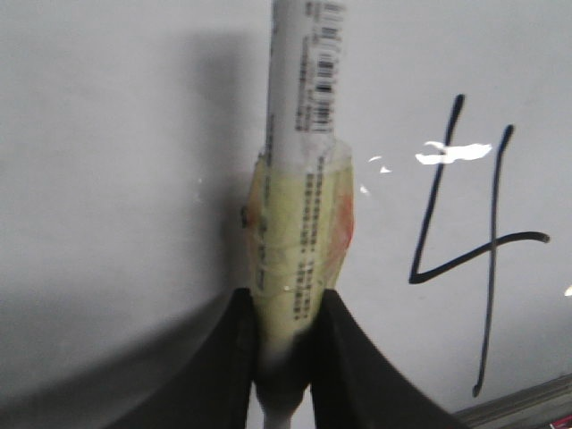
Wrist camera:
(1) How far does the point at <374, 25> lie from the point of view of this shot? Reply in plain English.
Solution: Looking through the camera, the point at <374, 25> is about 14 centimeters away.
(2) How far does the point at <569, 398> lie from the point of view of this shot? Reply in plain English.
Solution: Looking through the camera, the point at <569, 398> is about 22 centimeters away.
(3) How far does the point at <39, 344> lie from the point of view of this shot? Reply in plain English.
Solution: Looking through the camera, the point at <39, 344> is about 12 centimeters away.
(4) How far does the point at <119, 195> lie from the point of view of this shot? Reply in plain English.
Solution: Looking through the camera, the point at <119, 195> is about 12 centimeters away.
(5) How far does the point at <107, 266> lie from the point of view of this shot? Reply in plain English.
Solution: Looking through the camera, the point at <107, 266> is about 12 centimeters away.
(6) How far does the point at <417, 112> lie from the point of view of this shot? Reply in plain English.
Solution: Looking through the camera, the point at <417, 112> is about 15 centimeters away.
